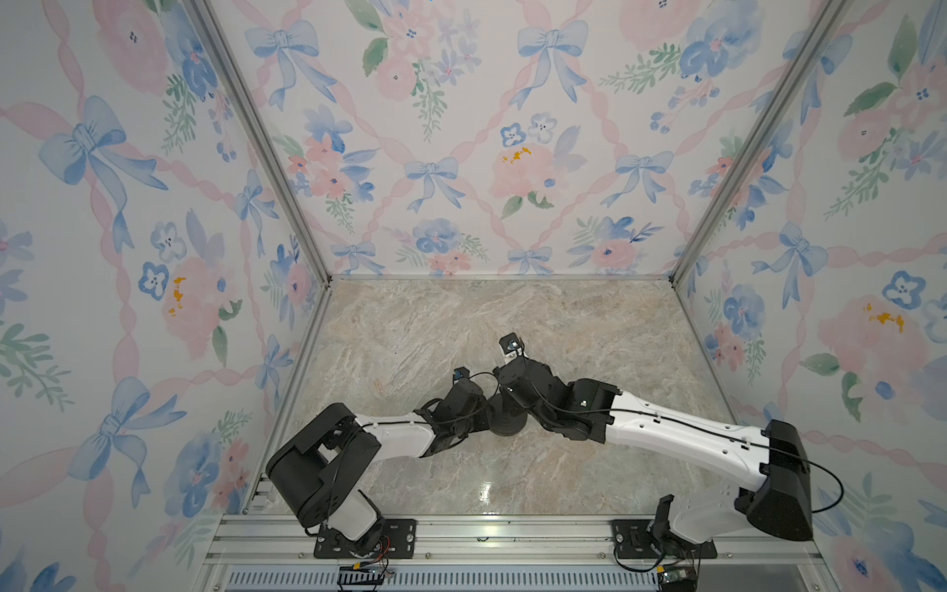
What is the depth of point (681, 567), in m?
0.750
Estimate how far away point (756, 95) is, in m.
0.835
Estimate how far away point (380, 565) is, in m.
0.717
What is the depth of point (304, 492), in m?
0.438
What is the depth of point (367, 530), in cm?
63.5
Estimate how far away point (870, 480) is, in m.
0.645
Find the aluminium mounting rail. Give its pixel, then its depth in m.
(544, 555), 0.750 m
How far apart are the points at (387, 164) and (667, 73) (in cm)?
68.2
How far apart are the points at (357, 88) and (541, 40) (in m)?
0.411
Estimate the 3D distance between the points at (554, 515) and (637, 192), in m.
0.857
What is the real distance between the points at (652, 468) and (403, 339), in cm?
72.0
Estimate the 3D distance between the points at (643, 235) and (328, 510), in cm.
109.4
